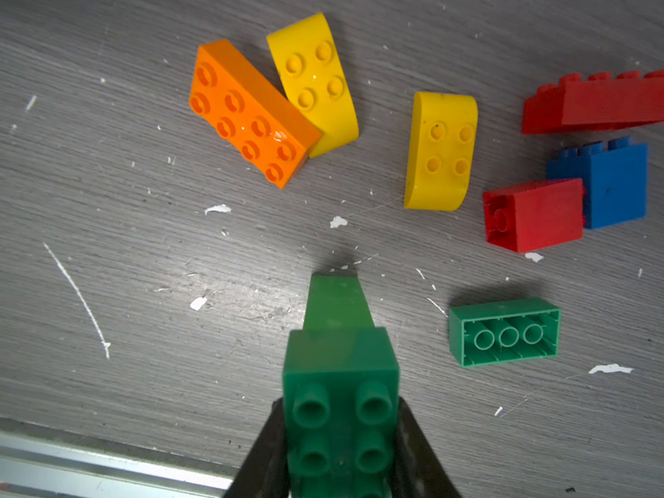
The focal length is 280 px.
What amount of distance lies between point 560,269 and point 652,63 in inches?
4.94

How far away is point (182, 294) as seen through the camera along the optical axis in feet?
0.62

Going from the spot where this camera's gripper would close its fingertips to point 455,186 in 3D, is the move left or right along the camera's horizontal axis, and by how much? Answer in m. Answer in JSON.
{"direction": "right", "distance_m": 0.065}

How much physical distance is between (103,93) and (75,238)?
0.273ft

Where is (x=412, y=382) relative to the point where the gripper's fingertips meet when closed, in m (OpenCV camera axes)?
(0.055, 0.041, 0.108)

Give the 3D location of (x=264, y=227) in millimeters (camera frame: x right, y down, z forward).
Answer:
(-42, -13, 179)

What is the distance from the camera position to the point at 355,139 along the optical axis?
6.45 inches

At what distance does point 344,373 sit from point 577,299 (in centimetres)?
20.9

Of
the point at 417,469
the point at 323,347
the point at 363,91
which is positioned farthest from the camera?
the point at 363,91

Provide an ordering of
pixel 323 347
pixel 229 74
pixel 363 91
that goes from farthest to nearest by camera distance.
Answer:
pixel 363 91
pixel 229 74
pixel 323 347

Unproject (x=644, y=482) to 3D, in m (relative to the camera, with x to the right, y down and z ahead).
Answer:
(0.266, 0.184, 0.223)

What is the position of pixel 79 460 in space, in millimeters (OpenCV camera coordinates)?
(-184, 144, 211)

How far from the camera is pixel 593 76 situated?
139 millimetres

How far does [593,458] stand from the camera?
218mm

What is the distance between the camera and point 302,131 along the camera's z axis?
0.465 feet

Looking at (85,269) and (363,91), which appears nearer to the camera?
(363,91)

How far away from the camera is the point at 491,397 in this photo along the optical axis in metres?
0.21

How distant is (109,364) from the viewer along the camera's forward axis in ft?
0.65

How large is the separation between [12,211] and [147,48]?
12.4 centimetres

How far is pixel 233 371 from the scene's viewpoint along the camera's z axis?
199 millimetres

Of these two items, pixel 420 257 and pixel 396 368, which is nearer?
pixel 396 368

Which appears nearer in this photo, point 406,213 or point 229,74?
point 229,74

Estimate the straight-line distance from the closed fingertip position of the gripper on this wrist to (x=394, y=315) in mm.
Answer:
106

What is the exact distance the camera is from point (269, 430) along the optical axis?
0.07 metres

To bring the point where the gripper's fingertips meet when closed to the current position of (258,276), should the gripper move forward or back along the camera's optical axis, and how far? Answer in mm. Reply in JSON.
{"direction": "forward", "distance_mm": 91}

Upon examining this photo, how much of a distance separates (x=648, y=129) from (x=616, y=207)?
0.07m

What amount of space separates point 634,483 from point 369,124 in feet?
1.15
